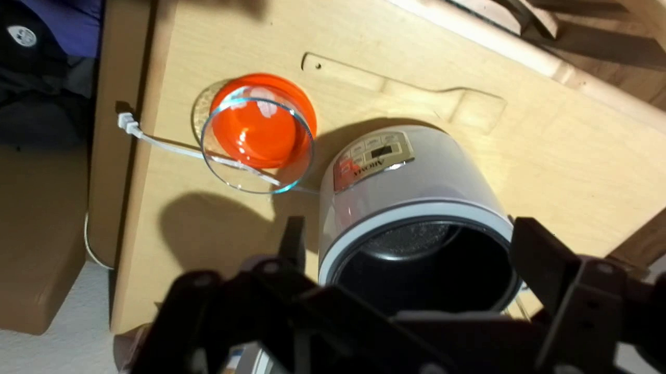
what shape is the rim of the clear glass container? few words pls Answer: round, like a circle
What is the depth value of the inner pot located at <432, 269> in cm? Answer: Approx. 61.5 cm
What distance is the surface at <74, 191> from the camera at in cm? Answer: Approx. 78.2 cm
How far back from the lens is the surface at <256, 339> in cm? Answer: Approx. 11.6 cm
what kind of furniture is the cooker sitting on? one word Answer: Table
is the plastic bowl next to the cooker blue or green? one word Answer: Orange
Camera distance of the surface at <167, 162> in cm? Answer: Approx. 60.1 cm
